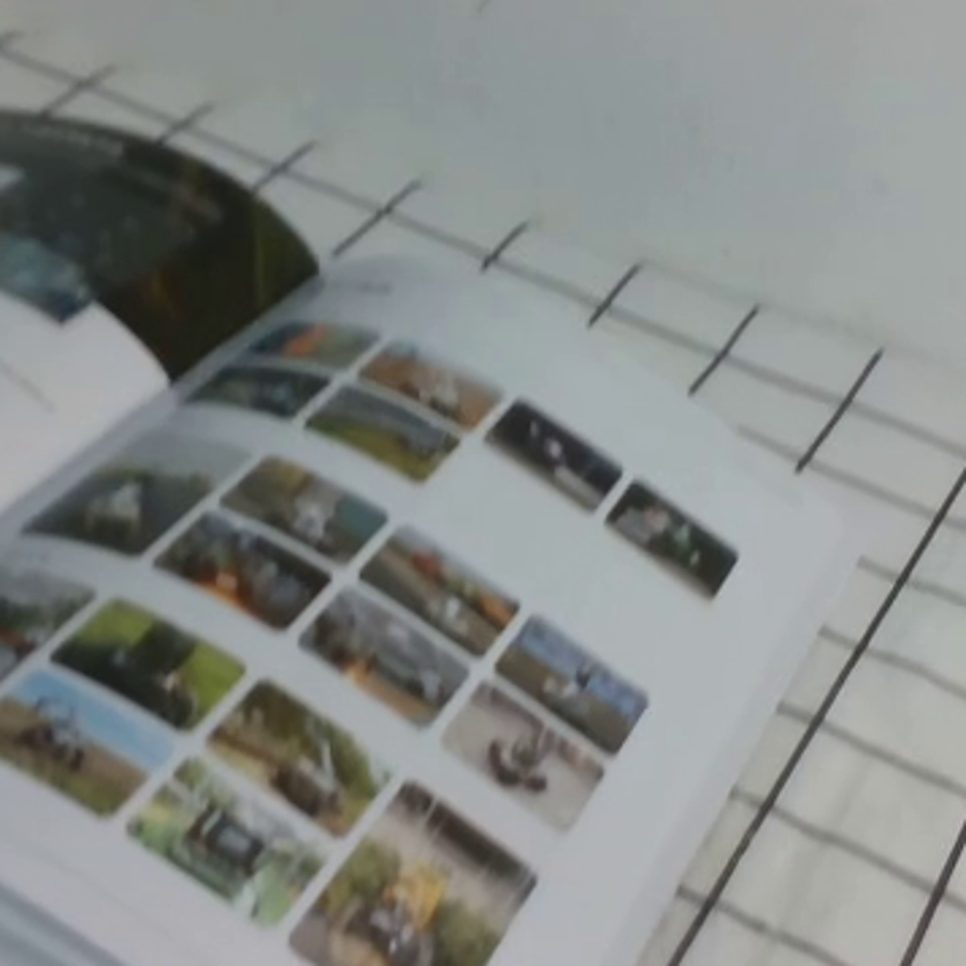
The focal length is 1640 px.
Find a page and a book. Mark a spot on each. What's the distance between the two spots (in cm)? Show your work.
Page: at (350, 704), depth ≈ 40.7 cm
Book: at (277, 637), depth ≈ 41.3 cm
Difference in the image plane ≈ 2.5 cm
Depth difference = 41.3 - 40.7 = 0.6 cm
Distance = sqrt(difference in the image plane^2 + depth difference^2) = sqrt(2.5^2 + 0.6^2) = 2.6 cm
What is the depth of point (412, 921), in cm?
37.8
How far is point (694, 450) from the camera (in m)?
0.528
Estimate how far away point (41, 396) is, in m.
0.478
